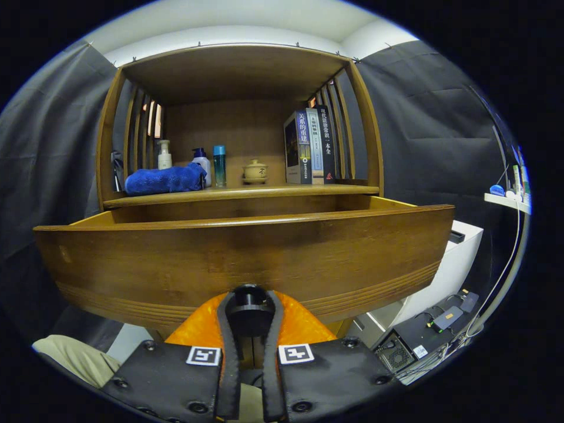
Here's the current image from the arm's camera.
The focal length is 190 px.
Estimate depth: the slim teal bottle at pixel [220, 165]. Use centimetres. 53.9 centimetres
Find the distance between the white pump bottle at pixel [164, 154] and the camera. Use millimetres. 477 millimetres
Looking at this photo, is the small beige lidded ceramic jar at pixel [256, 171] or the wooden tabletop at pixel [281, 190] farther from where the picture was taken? The small beige lidded ceramic jar
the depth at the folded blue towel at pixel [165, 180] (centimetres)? 32.1 centimetres
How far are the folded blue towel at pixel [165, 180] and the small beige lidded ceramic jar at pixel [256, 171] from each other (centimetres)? 28.9 centimetres
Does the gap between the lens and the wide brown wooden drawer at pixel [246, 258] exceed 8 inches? No
